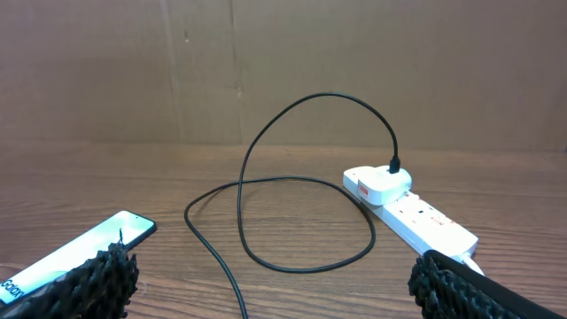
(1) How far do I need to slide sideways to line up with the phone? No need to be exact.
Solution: left: 215 millimeters
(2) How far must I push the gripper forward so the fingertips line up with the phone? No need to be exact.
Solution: 250 millimeters
